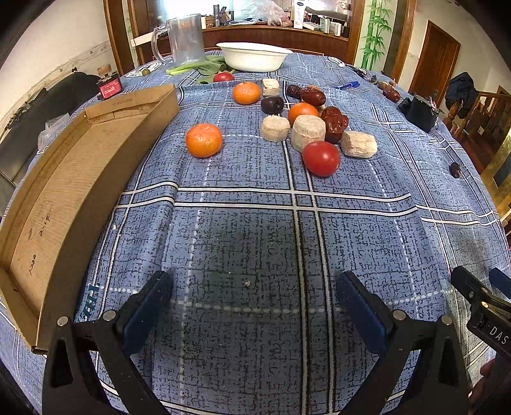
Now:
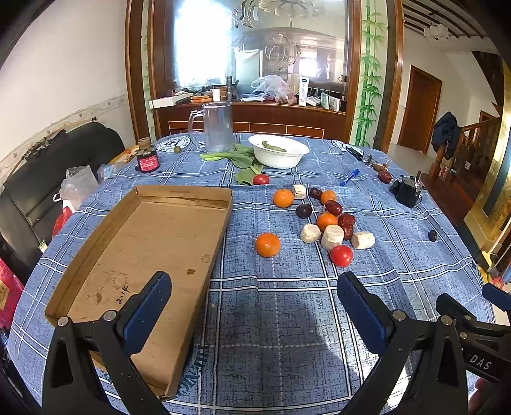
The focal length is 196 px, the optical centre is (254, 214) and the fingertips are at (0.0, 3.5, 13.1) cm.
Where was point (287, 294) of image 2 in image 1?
[218, 212]
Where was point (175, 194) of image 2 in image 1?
[118, 106]
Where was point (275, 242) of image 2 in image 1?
[215, 135]
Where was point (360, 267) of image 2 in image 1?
[354, 182]
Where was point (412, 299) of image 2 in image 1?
[435, 251]
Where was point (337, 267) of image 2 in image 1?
[313, 177]
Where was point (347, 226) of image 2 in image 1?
[332, 120]
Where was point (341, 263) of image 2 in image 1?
[319, 169]
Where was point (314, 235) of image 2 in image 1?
[278, 128]
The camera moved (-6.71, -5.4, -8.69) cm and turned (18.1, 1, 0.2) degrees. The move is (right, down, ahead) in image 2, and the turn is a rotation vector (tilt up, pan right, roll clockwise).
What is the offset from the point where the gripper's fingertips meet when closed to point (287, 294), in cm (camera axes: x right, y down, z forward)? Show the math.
Same point in image 1: (218, 212)
Lens distortion: small
Corrected for the turn = (218, 212) rotated by (-18.1, -1, -0.2) degrees = (213, 276)
Disparity in x = 213 − 287 = -74 px
Pixels from centre = 213 − 254 = -41 px
Depth = (focal length × move right − pixels from centre × move ahead) / disparity = (196 × (-6.71) − (-41) × (-8.69)) / (-74) = (-1315.16 − 356.29) / (-74) = -1671.45 / (-74) = 22.6 cm
Right of the camera ≈ 4.1 cm
Down from the camera ≈ 9.9 cm
From the fingertips = (right, down, depth) − fingertips = (4.1, 9.9, 22.6) − (0.0, 3.5, 13.1) = (4.1, 6.4, 9.5) cm
Would the fingertips close on that exact spot? no
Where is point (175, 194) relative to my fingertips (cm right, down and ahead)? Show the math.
Same point in image 1: (118, 106)
Lens distortion: too large to triangulate
Depth ≈ 33.5 cm
Right of the camera ≈ -14.4 cm
Down from the camera ≈ -3.7 cm
From the fingertips = (right, down, depth) − fingertips = (-14.4, -3.7, 33.5) − (0.0, 3.5, 13.1) = (-14.4, -7.2, 20.4) cm
Would the fingertips close on that exact spot? no
